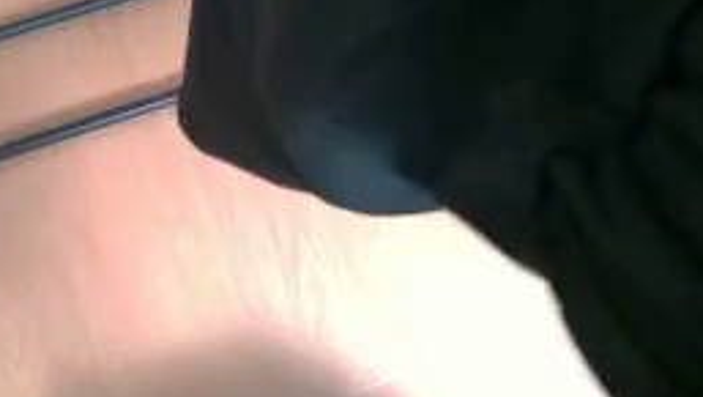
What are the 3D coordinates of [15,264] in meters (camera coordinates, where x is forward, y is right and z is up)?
(1.131, -0.439, -0.088)

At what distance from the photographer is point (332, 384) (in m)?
1.175

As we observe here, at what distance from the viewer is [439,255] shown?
1241 millimetres

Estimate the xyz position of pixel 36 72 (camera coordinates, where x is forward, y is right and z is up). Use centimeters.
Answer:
(119.1, -43.5, 17.5)

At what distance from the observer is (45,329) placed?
3.673ft

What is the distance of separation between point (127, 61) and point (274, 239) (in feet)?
1.057

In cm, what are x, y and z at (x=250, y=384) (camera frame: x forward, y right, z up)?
(115.6, -13.1, -23.5)

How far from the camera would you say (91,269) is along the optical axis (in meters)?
1.149

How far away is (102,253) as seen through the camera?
1.156 meters

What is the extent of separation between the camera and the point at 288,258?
1201 millimetres

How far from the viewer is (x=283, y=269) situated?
1.197 m

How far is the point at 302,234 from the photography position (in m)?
1.212

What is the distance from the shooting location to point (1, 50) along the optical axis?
1186 mm
